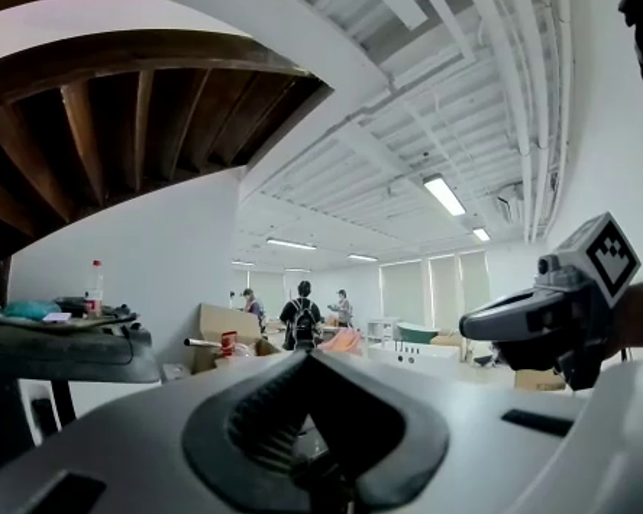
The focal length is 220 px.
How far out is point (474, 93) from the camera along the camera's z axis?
3.979ft

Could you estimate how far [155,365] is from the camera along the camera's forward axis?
1.680 feet

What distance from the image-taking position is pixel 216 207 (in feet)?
6.08

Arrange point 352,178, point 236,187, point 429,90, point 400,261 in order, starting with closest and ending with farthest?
1. point 429,90
2. point 236,187
3. point 352,178
4. point 400,261

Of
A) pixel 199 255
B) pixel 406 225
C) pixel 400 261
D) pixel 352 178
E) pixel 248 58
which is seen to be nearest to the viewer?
pixel 248 58

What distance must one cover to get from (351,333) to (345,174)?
3087 millimetres

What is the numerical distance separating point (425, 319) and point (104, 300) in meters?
6.77

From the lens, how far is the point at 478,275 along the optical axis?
209.07 inches

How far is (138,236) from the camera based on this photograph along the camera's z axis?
4.386 ft

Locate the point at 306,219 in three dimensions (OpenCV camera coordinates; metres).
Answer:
(-0.270, -0.677, 3.850)

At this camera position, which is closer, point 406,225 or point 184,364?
point 184,364

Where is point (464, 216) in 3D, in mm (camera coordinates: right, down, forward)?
(2713, -741, 3729)

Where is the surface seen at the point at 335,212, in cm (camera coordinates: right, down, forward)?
(24.0, -76.7, 366.4)

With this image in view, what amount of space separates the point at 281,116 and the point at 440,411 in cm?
184.9

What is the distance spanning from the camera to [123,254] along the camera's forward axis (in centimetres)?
125.3

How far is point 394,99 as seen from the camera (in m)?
1.07

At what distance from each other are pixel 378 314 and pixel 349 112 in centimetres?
631.4

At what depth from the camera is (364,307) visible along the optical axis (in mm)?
7047

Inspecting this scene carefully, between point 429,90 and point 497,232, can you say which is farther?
point 497,232

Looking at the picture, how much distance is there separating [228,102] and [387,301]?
6688mm

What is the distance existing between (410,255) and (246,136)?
19.783 ft

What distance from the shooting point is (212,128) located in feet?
3.83

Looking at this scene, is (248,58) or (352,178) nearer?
(248,58)
